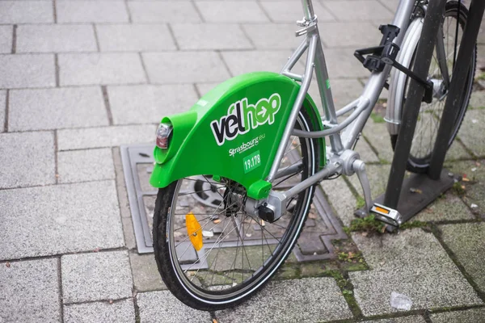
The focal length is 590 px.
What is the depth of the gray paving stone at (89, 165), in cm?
371.9
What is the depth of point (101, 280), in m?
2.932
